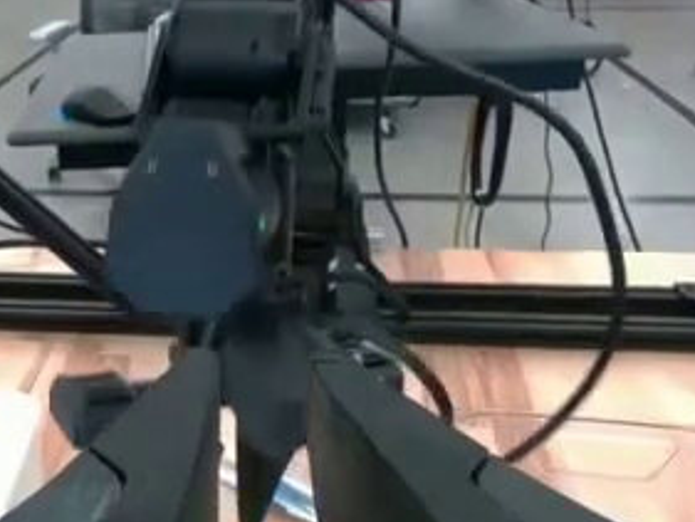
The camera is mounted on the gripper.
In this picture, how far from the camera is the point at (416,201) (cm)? That's 296.7 cm.
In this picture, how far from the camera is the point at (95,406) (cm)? That's 34.4 cm.
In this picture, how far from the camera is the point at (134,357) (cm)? That's 65.9 cm.
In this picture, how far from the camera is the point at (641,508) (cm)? That's 54.9 cm.
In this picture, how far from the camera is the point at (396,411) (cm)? That's 8.7 cm.
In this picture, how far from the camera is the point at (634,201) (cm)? That's 314.4 cm.
